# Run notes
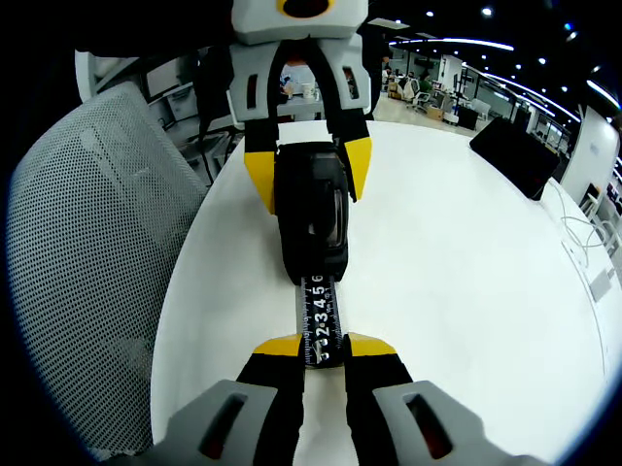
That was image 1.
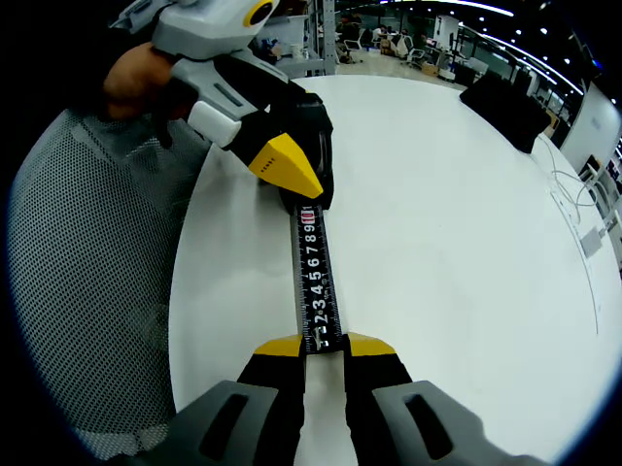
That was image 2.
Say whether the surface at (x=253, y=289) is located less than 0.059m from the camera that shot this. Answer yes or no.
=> no
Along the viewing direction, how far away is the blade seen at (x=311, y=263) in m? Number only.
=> 0.137
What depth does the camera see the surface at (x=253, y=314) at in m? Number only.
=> 0.135
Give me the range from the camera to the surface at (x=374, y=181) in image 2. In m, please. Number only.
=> 0.194
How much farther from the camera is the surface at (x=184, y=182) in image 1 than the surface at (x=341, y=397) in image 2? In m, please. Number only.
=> 0.105
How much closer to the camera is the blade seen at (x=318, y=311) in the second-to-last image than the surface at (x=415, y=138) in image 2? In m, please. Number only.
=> 0.110
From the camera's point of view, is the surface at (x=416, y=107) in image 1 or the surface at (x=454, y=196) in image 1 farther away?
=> surface at (x=416, y=107) in image 1
